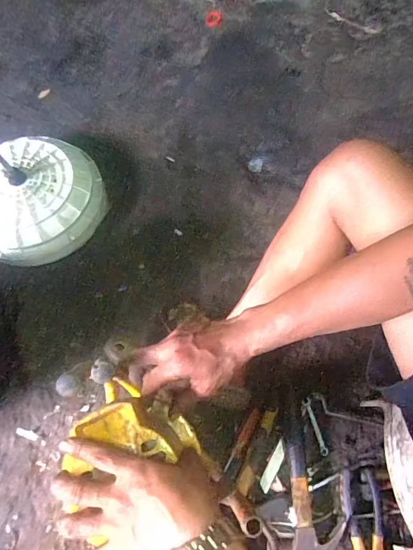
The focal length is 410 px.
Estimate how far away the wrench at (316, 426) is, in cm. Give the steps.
Edge pixels: (305, 398), (325, 457)
Physical size parallel to the image plane ≈ 11.2 cm
Apparent size = √((325 − 305)² + (457 − 398)²) = 62 px
Depth = focal length × physical size ÷ apparent size = 410 × 11.2 ÷ 62 = 74.1 cm
